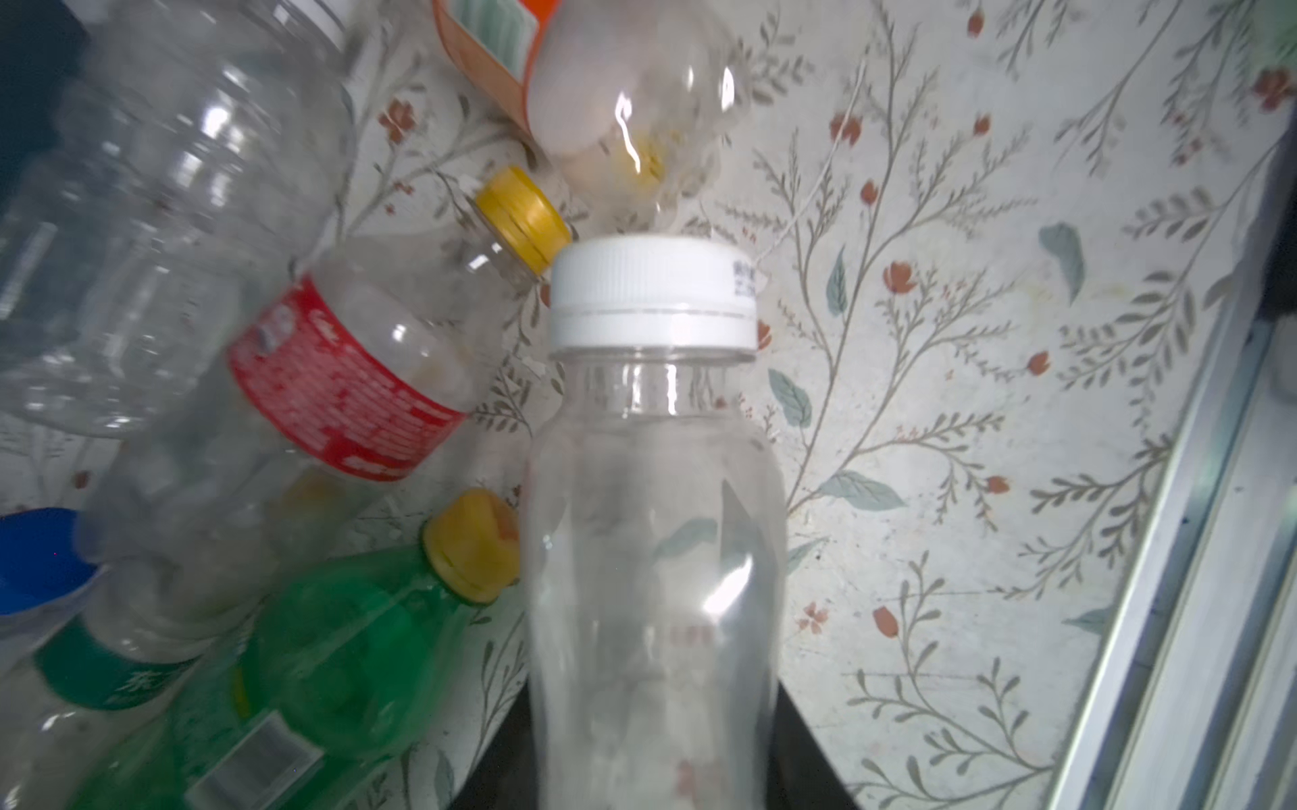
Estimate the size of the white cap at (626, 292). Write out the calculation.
True size ~ 3.3 cm
Edge pixels: (550, 291), (755, 294)
Size in pixels = sqrt((755 - 550)**2 + (294 - 291)**2) = 205 px
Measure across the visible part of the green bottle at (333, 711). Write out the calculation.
True size ~ 5.1 cm
Edge pixels: (256, 616), (377, 764)
Size in pixels = sqrt((377 - 256)**2 + (764 - 616)**2) = 191 px
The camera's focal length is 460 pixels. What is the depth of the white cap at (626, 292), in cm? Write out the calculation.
Distance from the camera = focal length * true size / size in pixels = 460 * 3.3 / 205 = 7.4 cm
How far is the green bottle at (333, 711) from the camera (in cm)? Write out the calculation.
Distance from the camera = focal length * true size / size in pixels = 460 * 5.1 / 191 = 12.3 cm
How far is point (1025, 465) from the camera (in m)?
0.164
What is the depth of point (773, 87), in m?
0.175
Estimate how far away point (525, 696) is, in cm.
7.6
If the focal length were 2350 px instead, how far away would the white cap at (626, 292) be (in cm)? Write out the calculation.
Distance from the camera = focal length * true size / size in pixels = 2350 * 3.3 / 205 = 37.8 cm
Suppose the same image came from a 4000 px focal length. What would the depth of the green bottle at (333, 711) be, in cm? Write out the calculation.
Distance from the camera = focal length * true size / size in pixels = 4000 * 5.1 / 191 = 106.8 cm
